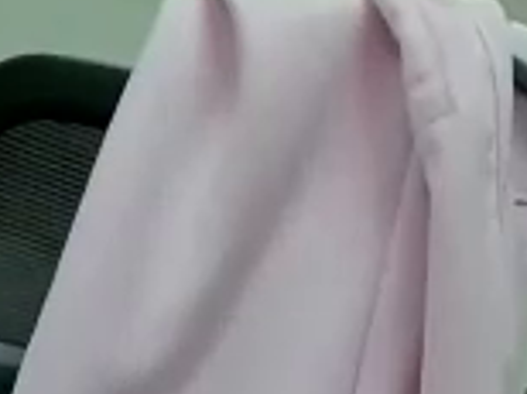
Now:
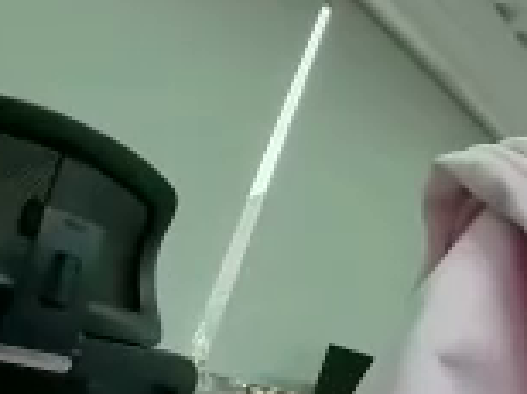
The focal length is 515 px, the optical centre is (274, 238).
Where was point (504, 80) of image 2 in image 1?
out of view
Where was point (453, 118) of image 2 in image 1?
out of view
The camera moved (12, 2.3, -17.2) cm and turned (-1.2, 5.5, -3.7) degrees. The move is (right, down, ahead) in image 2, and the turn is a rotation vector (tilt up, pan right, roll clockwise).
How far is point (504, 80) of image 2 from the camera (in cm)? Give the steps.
Match in image 1: out of view, so can't triangulate
Depth by eye ≈ 269.7 cm
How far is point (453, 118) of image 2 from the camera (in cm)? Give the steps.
Match in image 1: out of view, so can't triangulate
Depth by eye ≈ 277.9 cm
